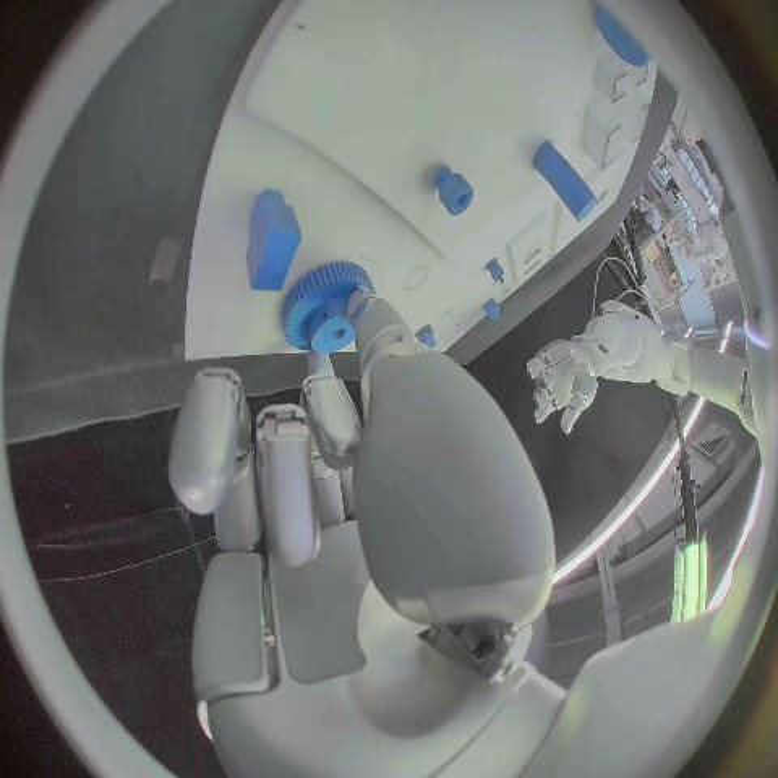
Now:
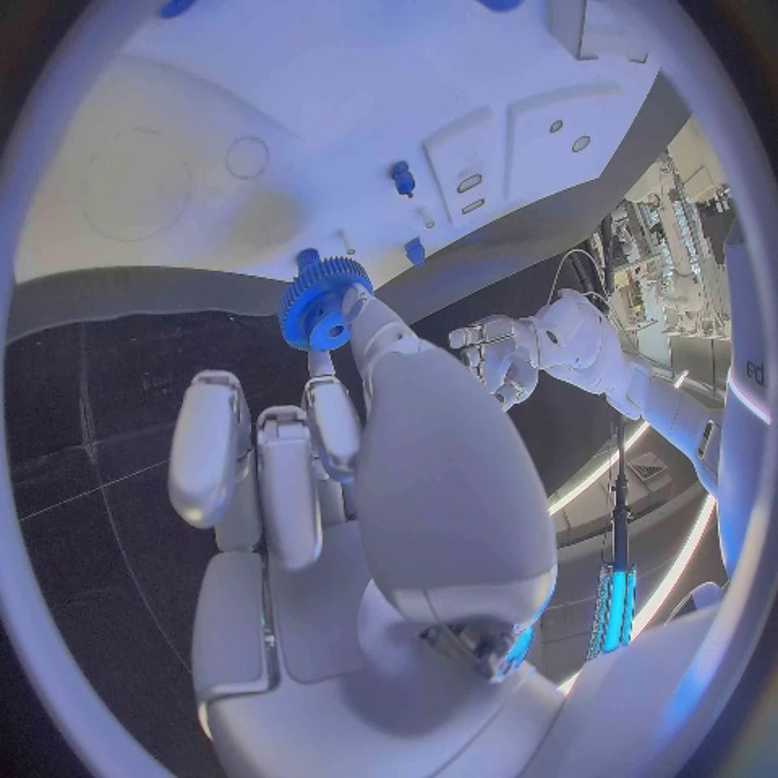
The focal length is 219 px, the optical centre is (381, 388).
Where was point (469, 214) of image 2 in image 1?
[529, 272]
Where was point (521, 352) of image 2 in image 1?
[580, 366]
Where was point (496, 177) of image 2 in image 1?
[547, 242]
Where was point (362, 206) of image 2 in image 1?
[465, 289]
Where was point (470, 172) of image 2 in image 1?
[533, 250]
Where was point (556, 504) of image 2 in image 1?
[628, 508]
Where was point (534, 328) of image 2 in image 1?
[587, 344]
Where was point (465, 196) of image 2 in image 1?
[528, 264]
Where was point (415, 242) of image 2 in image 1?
[491, 301]
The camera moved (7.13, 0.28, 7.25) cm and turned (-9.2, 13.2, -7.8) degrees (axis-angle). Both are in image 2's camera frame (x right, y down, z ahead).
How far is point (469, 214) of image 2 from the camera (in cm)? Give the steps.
Match in image 1: (529, 272)
Lens distortion: too large to triangulate
Depth ≈ 20.0 cm
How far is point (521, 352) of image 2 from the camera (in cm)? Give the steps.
Match in image 1: (580, 366)
Lens distortion: too large to triangulate
Depth ≈ 24.5 cm
